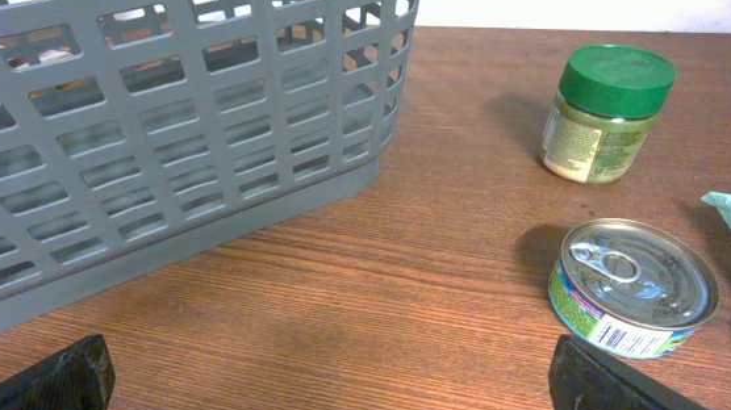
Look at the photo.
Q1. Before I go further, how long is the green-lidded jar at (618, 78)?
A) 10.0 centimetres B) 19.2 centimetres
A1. A

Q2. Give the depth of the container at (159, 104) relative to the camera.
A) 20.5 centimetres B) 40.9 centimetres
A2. A

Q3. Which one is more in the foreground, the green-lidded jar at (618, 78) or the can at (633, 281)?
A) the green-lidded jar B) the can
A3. B

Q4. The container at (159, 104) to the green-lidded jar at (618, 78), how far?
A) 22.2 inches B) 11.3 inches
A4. B

